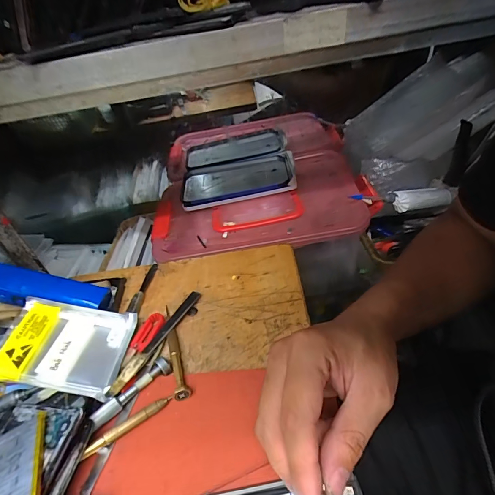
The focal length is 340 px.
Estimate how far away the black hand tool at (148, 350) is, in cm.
32.4
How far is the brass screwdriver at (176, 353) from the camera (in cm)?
31.8
